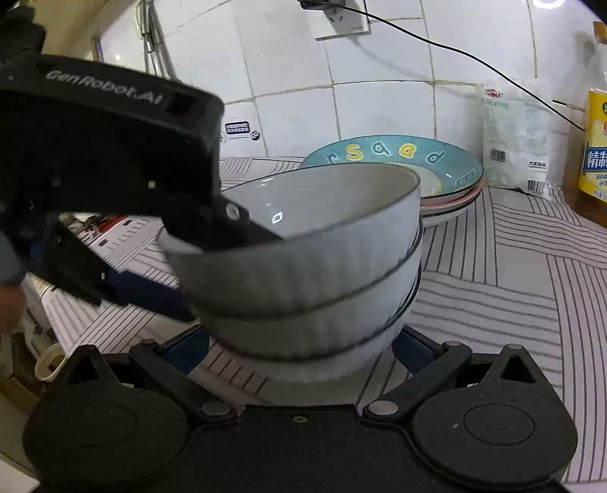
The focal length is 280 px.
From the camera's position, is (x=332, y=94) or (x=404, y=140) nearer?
(x=404, y=140)

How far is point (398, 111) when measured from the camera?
34.5cm

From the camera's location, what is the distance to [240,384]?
0.161 m

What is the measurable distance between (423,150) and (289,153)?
0.792 feet

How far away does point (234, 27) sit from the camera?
35.4cm

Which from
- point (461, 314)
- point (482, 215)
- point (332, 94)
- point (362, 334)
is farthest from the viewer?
point (332, 94)

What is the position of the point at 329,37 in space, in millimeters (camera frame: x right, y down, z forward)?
(43, -321, 313)

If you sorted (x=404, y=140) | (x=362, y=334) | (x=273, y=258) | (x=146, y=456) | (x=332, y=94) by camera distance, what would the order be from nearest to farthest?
(x=146, y=456) < (x=273, y=258) < (x=362, y=334) < (x=404, y=140) < (x=332, y=94)

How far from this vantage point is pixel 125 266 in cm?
29.9

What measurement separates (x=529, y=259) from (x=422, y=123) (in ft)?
0.806

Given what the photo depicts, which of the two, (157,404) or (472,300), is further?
(472,300)

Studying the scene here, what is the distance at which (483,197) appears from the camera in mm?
278

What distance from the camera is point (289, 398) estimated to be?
0.485 feet

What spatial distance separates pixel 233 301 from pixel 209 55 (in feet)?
1.760

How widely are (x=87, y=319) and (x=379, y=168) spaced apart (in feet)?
1.000

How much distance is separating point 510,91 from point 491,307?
0.271 meters

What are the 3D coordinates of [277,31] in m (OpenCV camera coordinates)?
(-0.035, -0.359, 0.336)

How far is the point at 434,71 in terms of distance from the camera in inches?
11.08

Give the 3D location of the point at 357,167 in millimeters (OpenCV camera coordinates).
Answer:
(30, -48, 141)

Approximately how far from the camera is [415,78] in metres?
0.301

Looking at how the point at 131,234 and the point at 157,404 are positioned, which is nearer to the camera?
the point at 157,404

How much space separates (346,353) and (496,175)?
0.324m

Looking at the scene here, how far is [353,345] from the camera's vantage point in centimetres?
9.7
